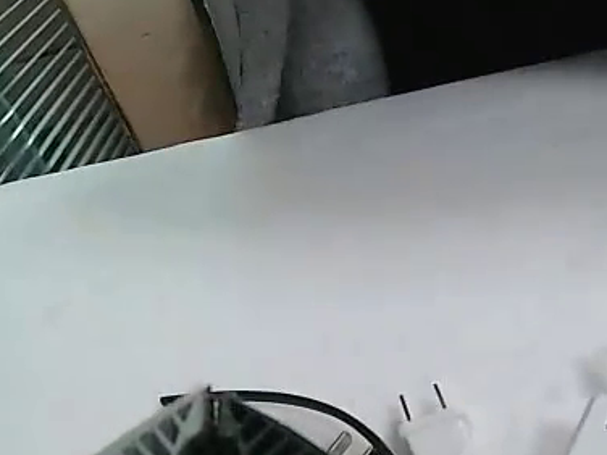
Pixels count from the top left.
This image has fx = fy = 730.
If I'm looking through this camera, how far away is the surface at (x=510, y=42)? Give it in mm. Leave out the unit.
399
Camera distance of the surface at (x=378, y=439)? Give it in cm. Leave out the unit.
22.9
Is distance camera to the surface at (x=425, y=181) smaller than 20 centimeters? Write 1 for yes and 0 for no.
0
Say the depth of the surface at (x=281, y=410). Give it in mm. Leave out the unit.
250
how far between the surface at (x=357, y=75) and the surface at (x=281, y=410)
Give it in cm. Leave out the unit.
20.3
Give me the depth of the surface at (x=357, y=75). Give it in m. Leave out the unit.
0.390
